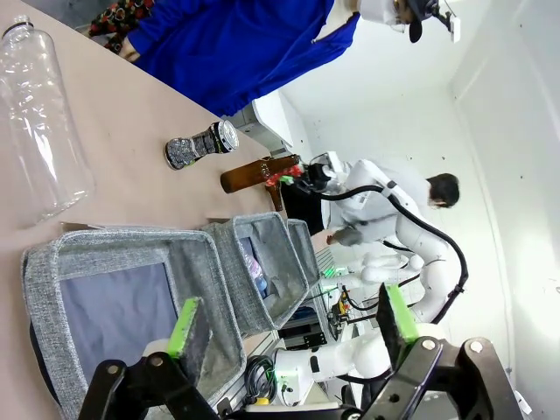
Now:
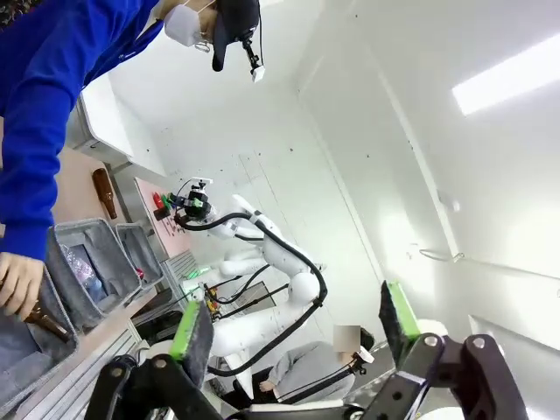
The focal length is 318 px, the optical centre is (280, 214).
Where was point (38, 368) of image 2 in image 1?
hidden
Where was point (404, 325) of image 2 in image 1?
on the gripper
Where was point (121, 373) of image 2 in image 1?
on the gripper
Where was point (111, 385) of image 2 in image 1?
on the gripper
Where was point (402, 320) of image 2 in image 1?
on the gripper
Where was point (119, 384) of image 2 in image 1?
on the gripper
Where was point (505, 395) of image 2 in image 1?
on the gripper
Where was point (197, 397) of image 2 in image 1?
on the gripper
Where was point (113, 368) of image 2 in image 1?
on the gripper
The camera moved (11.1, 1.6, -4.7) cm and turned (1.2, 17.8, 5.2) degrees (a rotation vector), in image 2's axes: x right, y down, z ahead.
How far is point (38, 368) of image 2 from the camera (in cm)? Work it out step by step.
Same point in image 1: hidden, so can't triangulate
Estimated depth: about 32.2 cm
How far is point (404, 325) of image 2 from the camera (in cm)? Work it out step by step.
Same point in image 1: it moves with the camera, so can't triangulate
Estimated depth: about 10.8 cm
